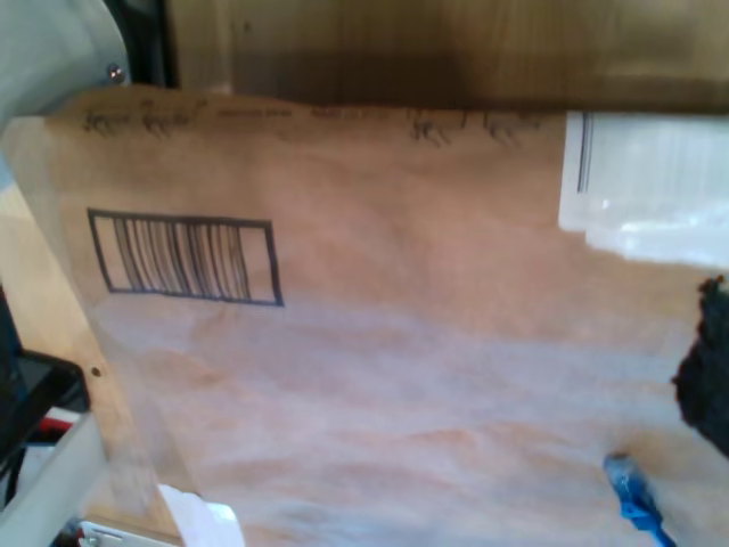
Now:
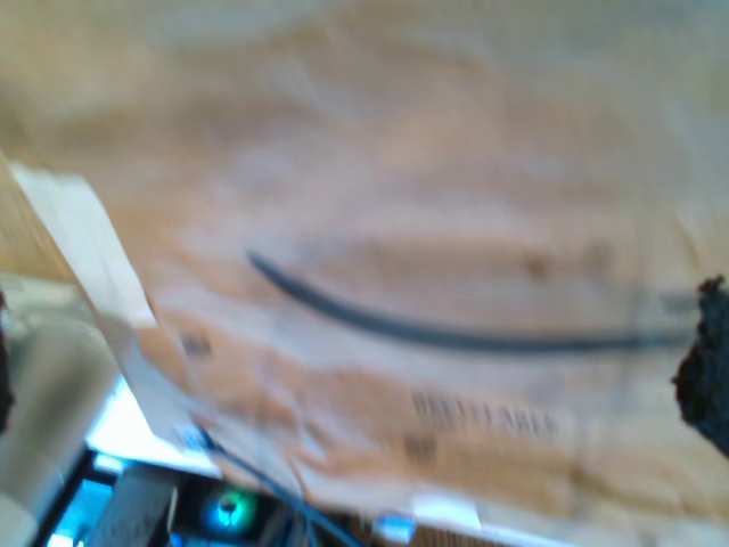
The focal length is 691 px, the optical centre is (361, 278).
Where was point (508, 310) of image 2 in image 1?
out of view
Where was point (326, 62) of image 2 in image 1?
[478, 466]
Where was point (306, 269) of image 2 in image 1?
out of view
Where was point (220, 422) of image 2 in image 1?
out of view
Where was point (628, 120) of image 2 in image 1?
out of view
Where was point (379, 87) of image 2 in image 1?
[523, 487]
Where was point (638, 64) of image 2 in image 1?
out of view
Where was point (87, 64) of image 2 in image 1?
[263, 442]
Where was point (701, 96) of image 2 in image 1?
out of view
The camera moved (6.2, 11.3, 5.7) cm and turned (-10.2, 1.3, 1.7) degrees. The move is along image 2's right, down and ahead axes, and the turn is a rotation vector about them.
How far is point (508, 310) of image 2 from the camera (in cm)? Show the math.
In image 1: out of view, so can't triangulate
Estimated depth ~ 36.2 cm
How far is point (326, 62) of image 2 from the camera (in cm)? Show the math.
In image 1: (478, 466)
Lens distortion: small
With the camera's turn undone = (478, 466) rotated by (10.2, -1.3, -1.7) degrees = (462, 335)
Shift in y = 335 - 62 = 273 px
Pixels from centre = 335 - 278 = 57 px
Depth = (focal length * move down - pixels from centre * move ahead) / shift = (691 * 11.3 - 57 * 5.7) / 273 = (7808.3 - 324.9) / 273 = 7483.4 / 273 = 27.4 cm
